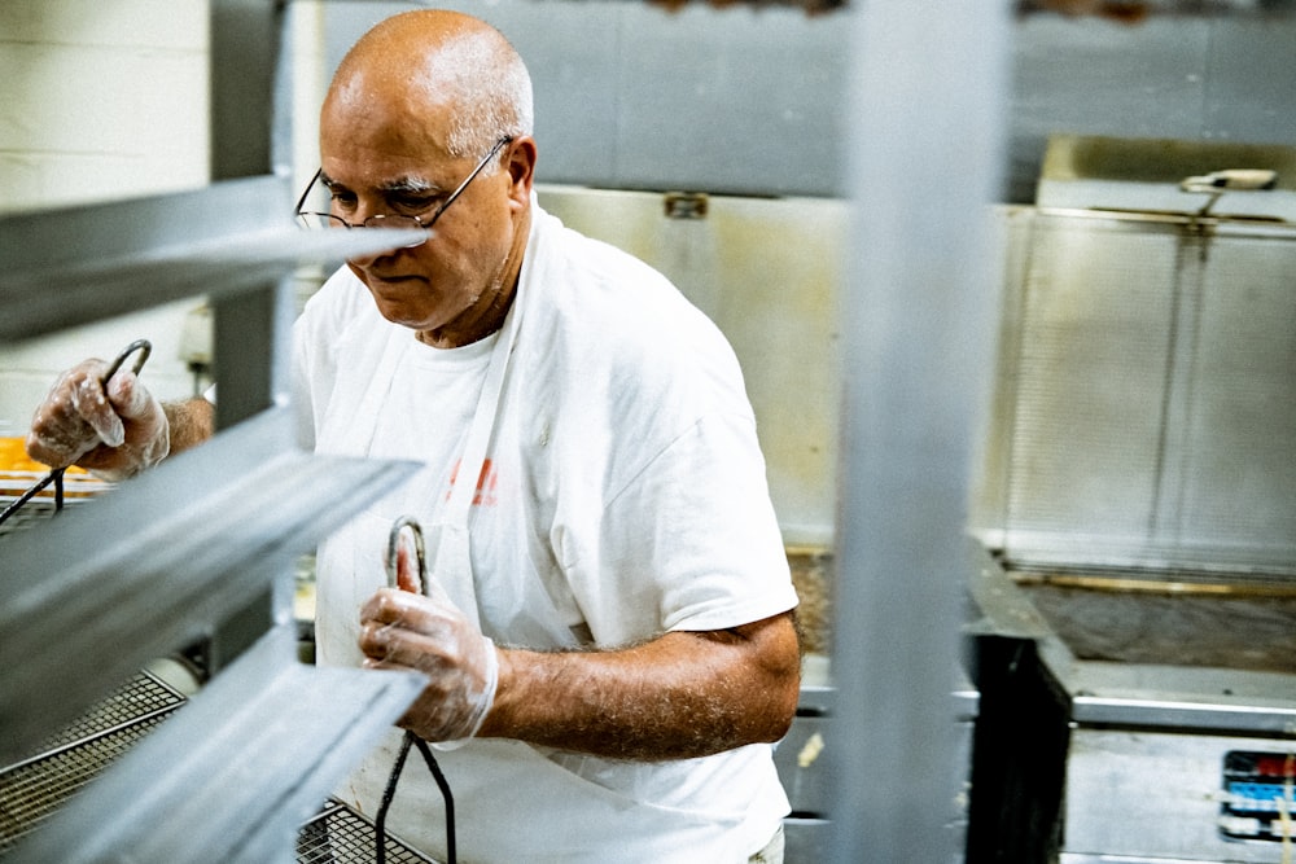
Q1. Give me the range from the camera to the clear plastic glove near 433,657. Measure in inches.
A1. 61.9 in.

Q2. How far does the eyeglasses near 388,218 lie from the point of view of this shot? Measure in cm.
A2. 180.9 cm.

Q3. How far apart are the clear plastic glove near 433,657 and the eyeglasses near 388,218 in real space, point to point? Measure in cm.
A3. 43.7 cm.

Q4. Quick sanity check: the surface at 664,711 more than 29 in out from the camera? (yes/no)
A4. Yes.

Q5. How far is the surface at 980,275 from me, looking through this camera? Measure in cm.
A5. 106.5 cm.

